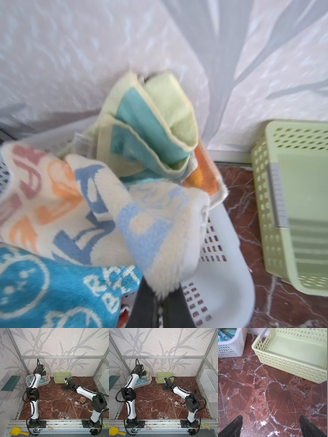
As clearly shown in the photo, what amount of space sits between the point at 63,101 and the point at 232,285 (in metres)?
0.30

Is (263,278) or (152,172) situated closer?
(152,172)

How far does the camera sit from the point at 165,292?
0.229ft

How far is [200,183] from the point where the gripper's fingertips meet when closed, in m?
0.12

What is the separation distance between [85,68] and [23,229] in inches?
6.79

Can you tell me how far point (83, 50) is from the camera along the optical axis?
0.19 meters

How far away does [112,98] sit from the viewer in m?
0.20

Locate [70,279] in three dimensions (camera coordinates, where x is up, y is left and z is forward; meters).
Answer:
(-0.112, 0.096, 0.189)

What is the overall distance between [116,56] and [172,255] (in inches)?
7.65

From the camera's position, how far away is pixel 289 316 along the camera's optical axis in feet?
0.86

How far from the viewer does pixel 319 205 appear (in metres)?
0.31

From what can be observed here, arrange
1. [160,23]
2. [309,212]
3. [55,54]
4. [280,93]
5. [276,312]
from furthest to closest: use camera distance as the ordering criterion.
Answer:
[309,212] → [276,312] → [280,93] → [55,54] → [160,23]

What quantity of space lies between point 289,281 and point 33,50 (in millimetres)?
371

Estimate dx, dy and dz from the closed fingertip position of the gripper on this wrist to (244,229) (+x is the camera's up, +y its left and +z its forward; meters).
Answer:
(-0.049, -0.131, 0.205)

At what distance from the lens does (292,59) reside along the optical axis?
7.74 inches

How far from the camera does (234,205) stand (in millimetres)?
312

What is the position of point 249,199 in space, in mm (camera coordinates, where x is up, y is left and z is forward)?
(-57, -144, 314)

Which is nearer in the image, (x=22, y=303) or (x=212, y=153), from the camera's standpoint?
(x=22, y=303)

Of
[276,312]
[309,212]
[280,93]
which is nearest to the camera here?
[280,93]

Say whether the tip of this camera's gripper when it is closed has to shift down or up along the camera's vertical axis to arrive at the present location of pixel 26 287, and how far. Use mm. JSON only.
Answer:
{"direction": "down", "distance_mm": 60}

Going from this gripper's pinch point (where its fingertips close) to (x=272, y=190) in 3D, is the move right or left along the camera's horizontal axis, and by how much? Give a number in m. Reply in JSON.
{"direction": "right", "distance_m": 0.144}

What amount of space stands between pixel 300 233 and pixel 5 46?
17.73 inches

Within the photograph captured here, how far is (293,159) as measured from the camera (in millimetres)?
333

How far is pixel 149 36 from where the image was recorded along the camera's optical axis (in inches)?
7.00

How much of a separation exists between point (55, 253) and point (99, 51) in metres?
0.19

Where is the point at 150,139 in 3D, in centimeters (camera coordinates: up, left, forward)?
(2.6, 1.5, 20.8)
